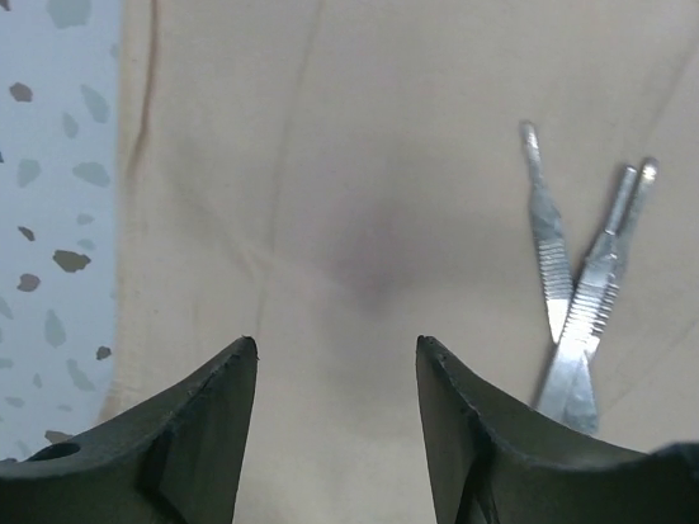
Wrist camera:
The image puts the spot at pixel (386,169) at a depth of 18.3 centimetres.
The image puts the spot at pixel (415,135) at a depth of 17.7 centimetres.
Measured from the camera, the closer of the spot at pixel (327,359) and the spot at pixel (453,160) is the spot at pixel (453,160).
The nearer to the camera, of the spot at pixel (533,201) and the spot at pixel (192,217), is the spot at pixel (533,201).
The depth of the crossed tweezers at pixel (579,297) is 18.1 centimetres.
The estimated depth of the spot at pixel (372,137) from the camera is 18.1 centimetres.
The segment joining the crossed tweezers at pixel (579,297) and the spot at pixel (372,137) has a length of 9.7 centimetres.
